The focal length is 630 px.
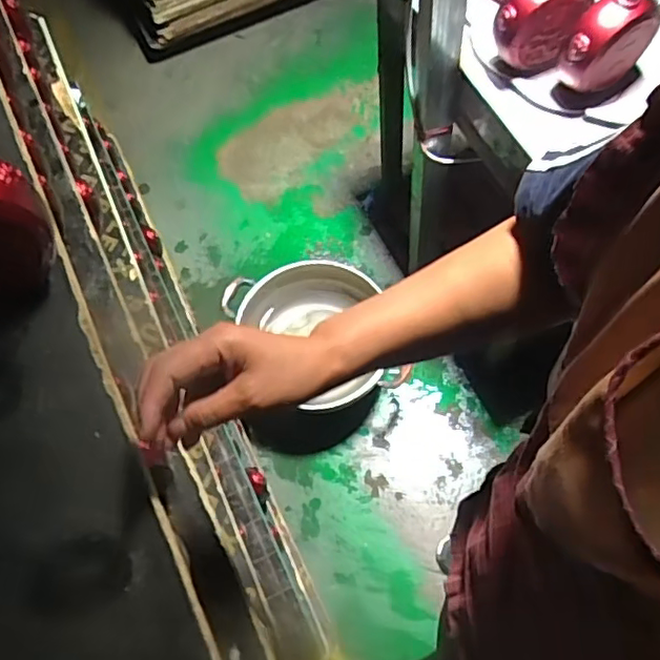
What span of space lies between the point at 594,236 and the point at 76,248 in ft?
1.91

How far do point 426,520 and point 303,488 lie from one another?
10.34 inches

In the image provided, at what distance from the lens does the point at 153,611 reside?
0.40 metres

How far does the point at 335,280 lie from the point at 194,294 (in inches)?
14.71

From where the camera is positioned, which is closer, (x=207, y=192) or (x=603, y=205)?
(x=603, y=205)

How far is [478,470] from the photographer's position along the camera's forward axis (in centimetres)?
132.8

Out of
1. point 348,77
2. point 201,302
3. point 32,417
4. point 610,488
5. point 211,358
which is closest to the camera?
point 610,488

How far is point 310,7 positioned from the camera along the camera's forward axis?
1.88 meters

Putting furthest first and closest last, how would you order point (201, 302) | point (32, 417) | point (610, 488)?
point (201, 302) → point (32, 417) → point (610, 488)

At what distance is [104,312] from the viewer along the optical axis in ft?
2.21

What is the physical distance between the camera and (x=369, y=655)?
1171 mm

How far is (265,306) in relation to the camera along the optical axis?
1367mm

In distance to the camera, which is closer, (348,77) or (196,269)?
(196,269)

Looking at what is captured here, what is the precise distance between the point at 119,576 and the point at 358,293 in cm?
104.5

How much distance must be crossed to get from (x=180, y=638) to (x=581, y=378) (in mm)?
285

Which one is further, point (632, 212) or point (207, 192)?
point (207, 192)

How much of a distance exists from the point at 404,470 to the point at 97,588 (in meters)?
1.00

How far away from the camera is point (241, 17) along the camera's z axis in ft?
5.91

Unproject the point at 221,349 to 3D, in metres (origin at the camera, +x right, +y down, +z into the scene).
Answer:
(-0.067, 0.012, 0.389)

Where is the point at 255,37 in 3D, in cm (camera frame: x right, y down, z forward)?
(-22.6, -89.4, 189.5)

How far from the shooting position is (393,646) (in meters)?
1.18

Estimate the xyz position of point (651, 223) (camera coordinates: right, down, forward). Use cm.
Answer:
(13.4, -4.5, 25.9)

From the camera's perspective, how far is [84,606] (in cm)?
39.9
